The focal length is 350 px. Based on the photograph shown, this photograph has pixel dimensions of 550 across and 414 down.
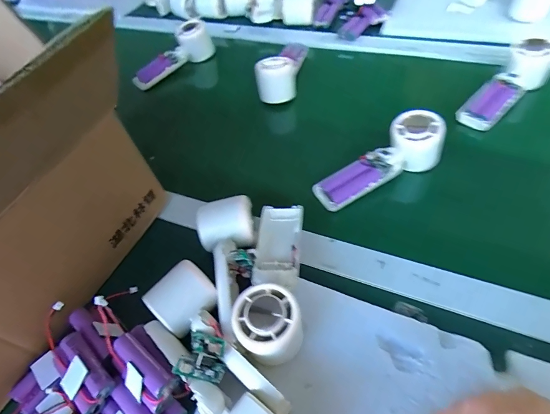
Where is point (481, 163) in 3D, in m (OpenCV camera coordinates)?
(0.344, -0.071, 0.590)

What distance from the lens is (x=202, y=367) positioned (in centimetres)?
27.7

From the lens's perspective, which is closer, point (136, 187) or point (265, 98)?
point (136, 187)

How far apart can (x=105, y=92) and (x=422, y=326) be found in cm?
34.9

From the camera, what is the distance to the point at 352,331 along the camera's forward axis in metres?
0.320

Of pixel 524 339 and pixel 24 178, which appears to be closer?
pixel 24 178

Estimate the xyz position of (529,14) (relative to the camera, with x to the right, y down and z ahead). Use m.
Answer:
(0.427, -0.323, 0.598)

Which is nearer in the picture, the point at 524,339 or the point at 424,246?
the point at 524,339

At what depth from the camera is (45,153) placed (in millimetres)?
264

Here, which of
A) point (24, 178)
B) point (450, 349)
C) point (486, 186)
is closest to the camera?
point (24, 178)

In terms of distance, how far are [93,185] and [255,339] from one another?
0.235 meters

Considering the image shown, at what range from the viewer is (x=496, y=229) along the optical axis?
58.8cm

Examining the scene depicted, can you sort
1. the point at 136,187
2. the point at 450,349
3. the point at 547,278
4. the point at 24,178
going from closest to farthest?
the point at 24,178
the point at 450,349
the point at 136,187
the point at 547,278

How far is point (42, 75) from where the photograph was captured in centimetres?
21.2

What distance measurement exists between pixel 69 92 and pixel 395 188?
1.216ft

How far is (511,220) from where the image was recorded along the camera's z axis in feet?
1.895

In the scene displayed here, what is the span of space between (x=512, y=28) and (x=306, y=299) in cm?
60.6

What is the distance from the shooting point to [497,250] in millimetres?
583

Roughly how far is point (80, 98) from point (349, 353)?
0.303 m

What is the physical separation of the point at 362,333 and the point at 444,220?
37.5 cm

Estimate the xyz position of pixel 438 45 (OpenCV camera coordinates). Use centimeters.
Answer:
(28.7, -28.3, 62.7)

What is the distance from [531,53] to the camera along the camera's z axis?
0.490 metres

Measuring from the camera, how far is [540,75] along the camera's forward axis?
498mm
